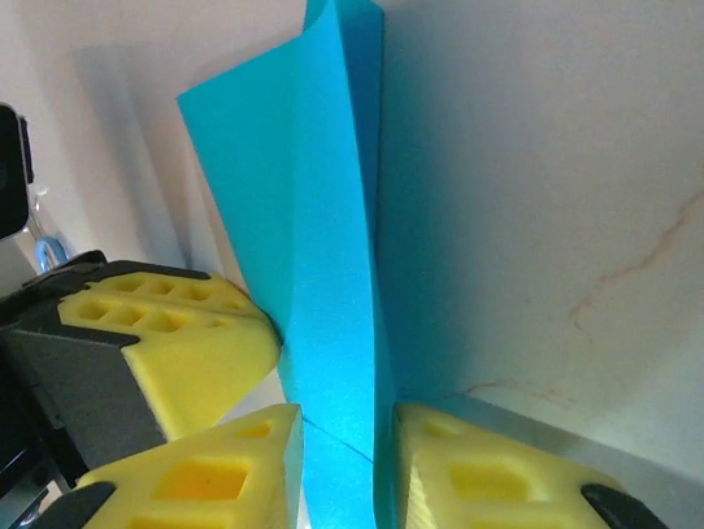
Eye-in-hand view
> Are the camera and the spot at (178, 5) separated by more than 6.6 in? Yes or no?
No.
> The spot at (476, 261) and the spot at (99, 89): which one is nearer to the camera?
The spot at (476, 261).
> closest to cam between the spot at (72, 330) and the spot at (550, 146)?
The spot at (550, 146).
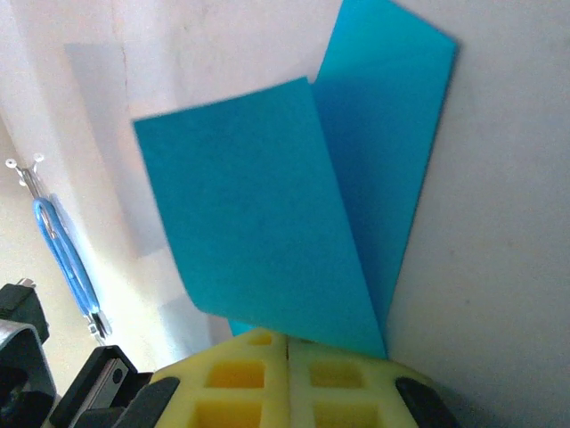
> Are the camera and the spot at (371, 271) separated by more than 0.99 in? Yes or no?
Yes.
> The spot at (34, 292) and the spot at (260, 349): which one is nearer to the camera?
The spot at (260, 349).
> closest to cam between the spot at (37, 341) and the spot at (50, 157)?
The spot at (37, 341).
